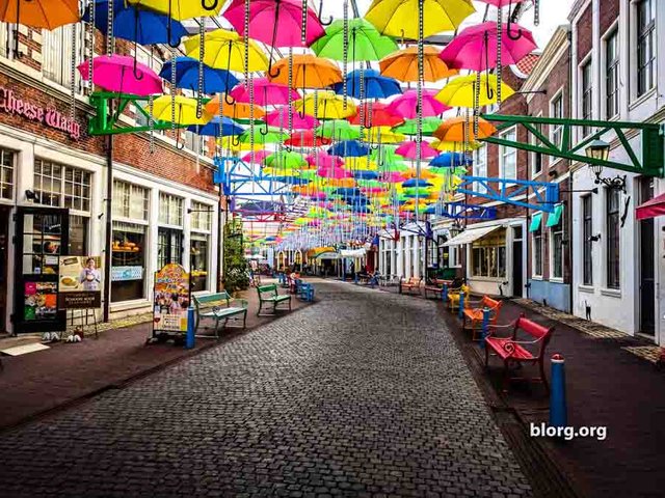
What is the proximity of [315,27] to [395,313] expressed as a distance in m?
11.6

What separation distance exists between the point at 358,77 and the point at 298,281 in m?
16.1

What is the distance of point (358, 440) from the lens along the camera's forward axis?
4.73 metres

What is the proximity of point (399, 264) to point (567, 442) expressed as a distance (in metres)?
37.7

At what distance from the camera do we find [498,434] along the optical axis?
4969mm

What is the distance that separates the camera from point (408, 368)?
7.97 metres

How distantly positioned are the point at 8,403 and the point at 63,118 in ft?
23.8

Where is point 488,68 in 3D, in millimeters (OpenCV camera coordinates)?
(2338, -2696, 7457)

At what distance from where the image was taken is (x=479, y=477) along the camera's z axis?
3.96m

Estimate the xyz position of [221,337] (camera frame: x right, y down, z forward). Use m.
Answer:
(-2.41, 1.94, 10.87)

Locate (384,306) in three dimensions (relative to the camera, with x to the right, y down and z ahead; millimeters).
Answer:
(2006, 2204, 19062)

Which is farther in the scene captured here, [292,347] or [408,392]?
[292,347]

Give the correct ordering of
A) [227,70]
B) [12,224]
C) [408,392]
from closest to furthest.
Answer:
[408,392], [227,70], [12,224]

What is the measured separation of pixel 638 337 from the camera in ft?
34.4

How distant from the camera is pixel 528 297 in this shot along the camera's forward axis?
69.9 ft

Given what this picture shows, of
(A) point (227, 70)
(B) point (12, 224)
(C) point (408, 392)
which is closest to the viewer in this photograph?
(C) point (408, 392)

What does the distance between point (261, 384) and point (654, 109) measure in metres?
8.92

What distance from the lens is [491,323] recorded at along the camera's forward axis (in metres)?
10.9

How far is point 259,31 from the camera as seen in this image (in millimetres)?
6246

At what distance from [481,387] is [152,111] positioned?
25.5 feet

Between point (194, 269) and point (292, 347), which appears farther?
point (194, 269)

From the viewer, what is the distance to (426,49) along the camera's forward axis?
25.2 ft

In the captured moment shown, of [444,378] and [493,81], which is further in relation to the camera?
[493,81]
